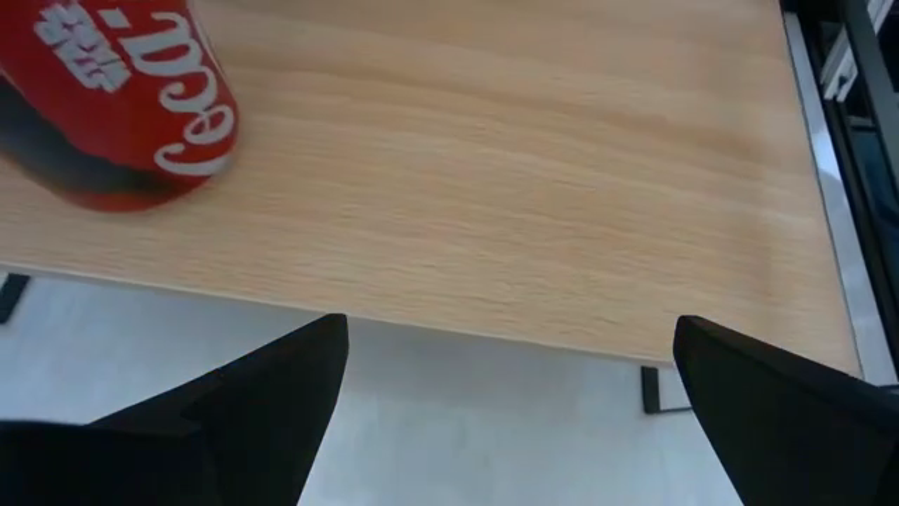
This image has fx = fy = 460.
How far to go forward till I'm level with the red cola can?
1.6 centimetres
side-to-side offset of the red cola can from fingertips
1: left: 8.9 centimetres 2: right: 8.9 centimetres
1
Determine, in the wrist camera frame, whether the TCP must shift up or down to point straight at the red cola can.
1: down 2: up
2
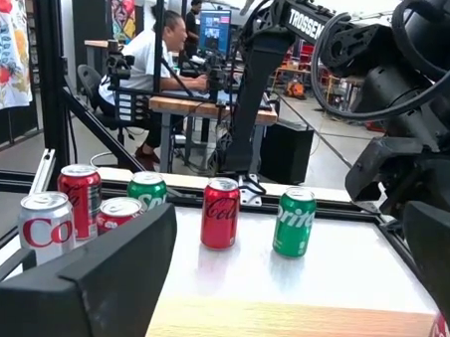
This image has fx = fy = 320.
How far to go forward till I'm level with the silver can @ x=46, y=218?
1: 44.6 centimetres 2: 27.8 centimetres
2
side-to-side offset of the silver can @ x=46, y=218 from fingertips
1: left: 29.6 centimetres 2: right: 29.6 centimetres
1
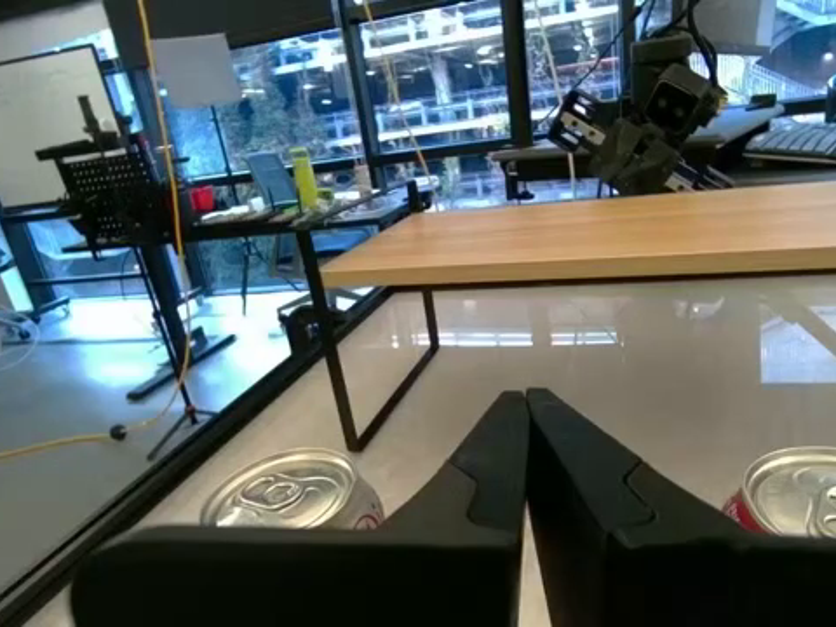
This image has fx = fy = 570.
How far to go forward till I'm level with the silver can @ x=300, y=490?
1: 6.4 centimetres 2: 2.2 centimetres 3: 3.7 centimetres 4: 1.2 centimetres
1
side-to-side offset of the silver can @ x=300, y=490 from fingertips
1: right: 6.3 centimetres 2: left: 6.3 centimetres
2
